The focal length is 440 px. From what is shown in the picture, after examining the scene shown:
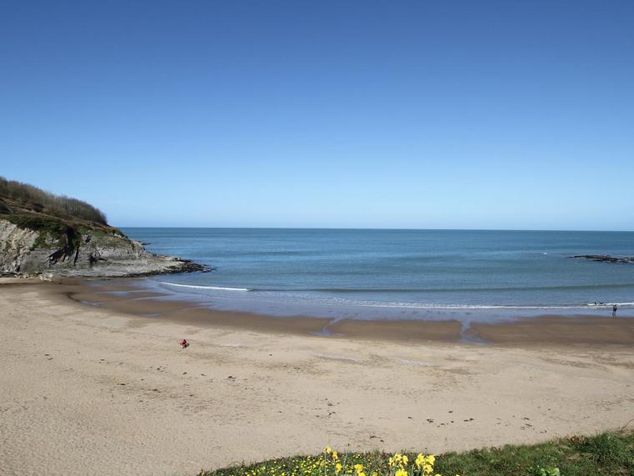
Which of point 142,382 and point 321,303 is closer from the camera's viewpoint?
point 142,382

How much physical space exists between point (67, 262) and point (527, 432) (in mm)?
46790

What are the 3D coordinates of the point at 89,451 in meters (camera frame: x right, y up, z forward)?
(-4.75, -4.47, 9.27)

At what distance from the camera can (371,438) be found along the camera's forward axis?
32.7 feet

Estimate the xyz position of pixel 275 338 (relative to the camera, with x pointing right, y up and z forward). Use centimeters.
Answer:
(-187, -458, 2000)

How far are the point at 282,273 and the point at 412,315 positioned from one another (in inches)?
1024

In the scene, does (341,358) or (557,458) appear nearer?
(557,458)

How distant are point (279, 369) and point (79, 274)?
3644 cm

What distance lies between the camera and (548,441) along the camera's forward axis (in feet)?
30.0

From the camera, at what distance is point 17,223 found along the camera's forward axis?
43.9m

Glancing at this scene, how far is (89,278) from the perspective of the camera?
43.3 metres

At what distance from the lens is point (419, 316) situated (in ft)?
85.9

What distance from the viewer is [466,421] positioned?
35.5ft

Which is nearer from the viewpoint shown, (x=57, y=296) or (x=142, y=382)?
(x=142, y=382)

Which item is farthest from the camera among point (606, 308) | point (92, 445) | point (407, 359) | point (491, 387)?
point (606, 308)

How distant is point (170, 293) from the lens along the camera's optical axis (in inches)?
1396

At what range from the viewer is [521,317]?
26.0 meters

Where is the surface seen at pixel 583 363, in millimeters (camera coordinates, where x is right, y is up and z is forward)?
(9950, -4677, 16391)

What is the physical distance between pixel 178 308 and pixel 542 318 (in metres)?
22.0

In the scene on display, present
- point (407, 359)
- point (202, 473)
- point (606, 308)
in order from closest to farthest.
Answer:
point (202, 473), point (407, 359), point (606, 308)

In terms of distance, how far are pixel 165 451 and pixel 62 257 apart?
42691 mm

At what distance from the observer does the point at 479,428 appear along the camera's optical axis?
1037cm

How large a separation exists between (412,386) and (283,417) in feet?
14.4
